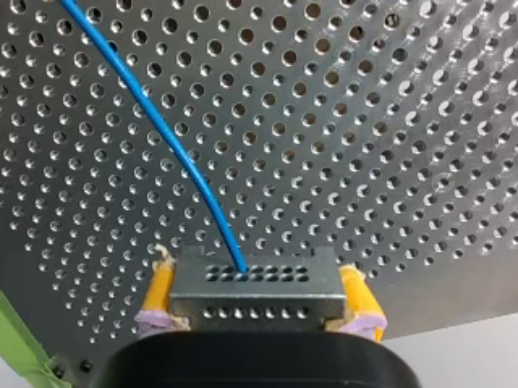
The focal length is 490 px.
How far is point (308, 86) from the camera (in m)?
0.30
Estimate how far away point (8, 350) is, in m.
0.43
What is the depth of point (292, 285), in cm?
11.4
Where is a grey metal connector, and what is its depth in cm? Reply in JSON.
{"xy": [254, 301], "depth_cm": 11.1}
